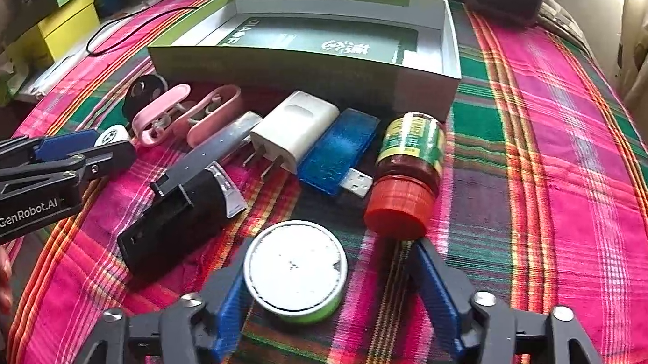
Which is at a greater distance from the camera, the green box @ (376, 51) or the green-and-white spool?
green box
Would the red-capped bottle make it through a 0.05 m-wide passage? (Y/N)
Y
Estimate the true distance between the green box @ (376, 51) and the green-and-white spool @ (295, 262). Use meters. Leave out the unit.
0.193
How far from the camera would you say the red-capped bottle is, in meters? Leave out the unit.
0.122
